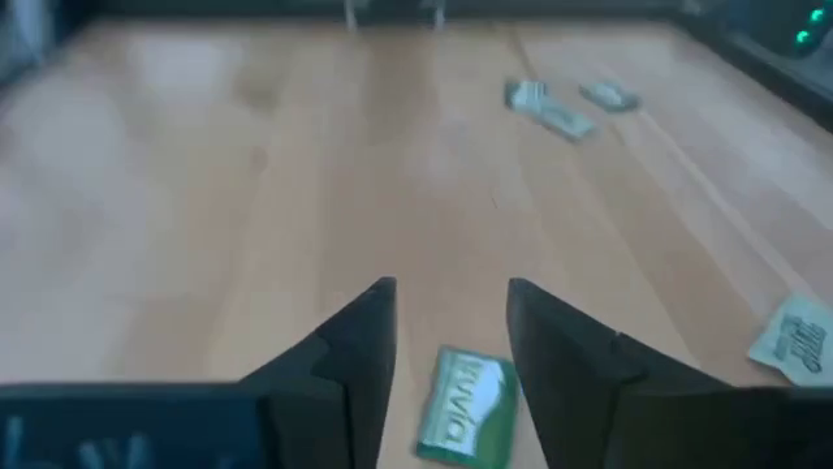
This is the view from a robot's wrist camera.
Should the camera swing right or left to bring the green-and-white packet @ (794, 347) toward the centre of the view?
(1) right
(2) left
1
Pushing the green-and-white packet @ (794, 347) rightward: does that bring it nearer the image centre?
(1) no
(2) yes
1
